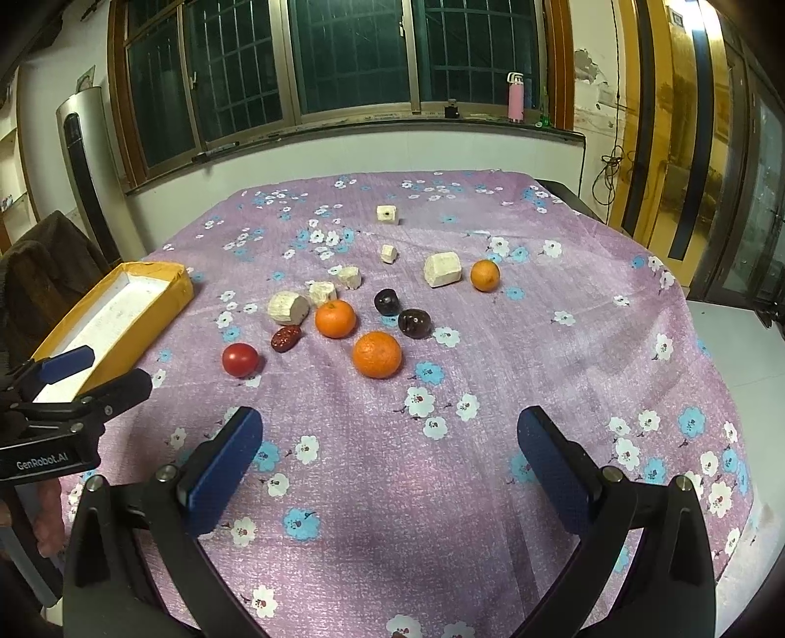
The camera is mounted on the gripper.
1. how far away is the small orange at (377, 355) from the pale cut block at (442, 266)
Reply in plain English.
approx 12.6 centimeters
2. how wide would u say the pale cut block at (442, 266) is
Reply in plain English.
roughly 3.8 centimeters
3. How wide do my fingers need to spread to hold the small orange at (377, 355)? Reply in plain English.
roughly 3.4 centimeters
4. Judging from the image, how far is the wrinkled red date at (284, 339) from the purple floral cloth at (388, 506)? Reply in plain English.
Estimated: 15.6 centimeters.
